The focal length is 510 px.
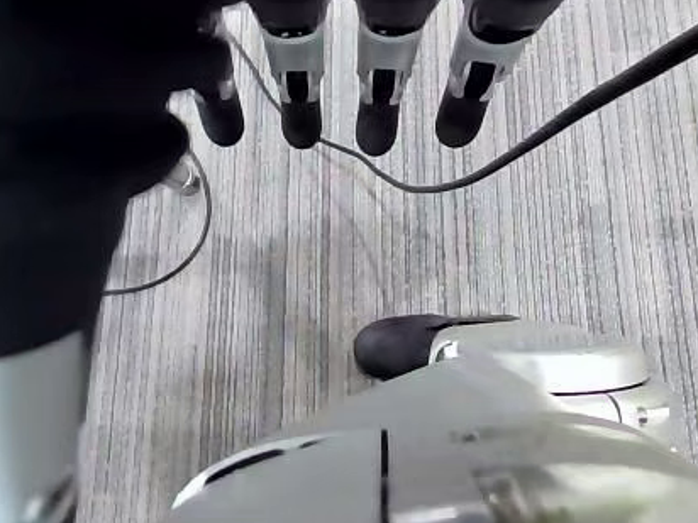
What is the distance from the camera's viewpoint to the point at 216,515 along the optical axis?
0.324ft

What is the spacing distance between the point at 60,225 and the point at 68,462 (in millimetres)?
51

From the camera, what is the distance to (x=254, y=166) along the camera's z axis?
2.056 ft

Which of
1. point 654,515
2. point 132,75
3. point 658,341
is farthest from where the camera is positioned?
point 658,341

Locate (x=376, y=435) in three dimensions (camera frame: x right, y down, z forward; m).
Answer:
(0.007, 0.047, 0.144)

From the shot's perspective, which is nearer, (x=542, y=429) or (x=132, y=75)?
(x=132, y=75)

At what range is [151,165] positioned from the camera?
0.063m

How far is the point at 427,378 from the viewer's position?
0.239m

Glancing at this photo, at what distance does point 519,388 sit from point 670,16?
0.588 metres

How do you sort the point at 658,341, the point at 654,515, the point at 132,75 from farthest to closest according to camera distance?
the point at 658,341 > the point at 654,515 > the point at 132,75

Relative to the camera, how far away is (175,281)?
613 mm

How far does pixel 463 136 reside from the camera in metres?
0.172

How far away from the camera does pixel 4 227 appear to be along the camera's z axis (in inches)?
2.31

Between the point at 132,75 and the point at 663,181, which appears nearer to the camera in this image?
the point at 132,75

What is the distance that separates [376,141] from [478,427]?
9.7 cm

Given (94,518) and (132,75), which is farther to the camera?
(94,518)

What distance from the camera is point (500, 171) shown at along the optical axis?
59.8cm

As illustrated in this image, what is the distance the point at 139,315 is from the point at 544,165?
0.504m

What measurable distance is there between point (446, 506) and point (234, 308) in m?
0.530

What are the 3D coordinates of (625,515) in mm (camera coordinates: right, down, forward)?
(48, 44, 99)

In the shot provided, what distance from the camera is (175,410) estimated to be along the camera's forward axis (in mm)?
588

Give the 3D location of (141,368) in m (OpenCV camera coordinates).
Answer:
(-0.249, 0.128, 0.599)

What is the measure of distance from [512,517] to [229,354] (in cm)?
53.1
